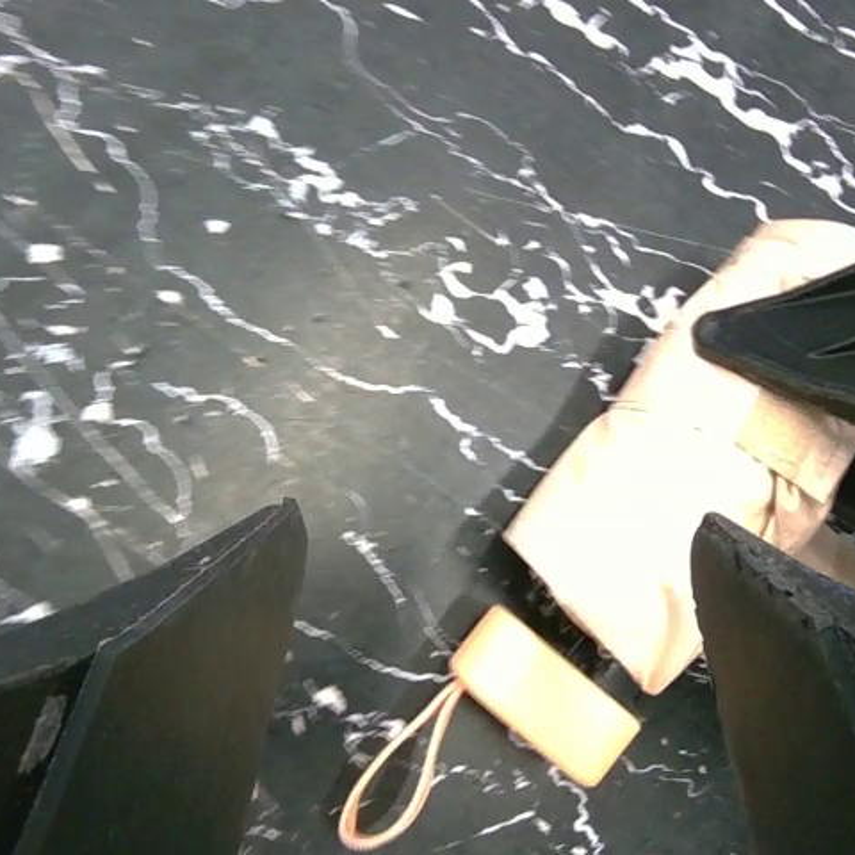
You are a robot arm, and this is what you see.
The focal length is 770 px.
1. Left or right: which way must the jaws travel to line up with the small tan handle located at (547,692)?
right
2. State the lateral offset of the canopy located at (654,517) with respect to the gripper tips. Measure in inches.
right: 1.7 inches
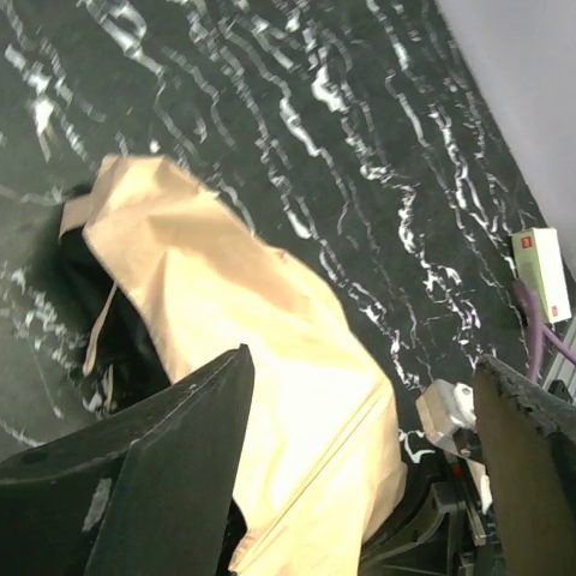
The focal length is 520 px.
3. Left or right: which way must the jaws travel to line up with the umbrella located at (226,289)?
left
